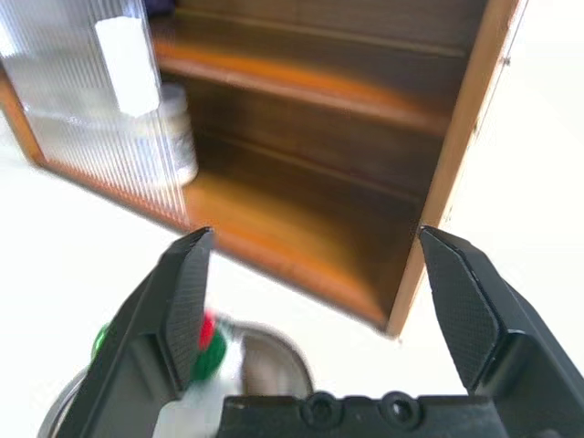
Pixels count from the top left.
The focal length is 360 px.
The camera's distance to the white bottle at (174, 137) comes out to 34.5 cm.
From the viewpoint of this photo, the spot at (468, 266) is 8.5 cm away.
The spot at (401, 333) lies at roughly 28.1 cm from the camera.
The range from the camera to the spot at (410, 318) is 27.5 cm.
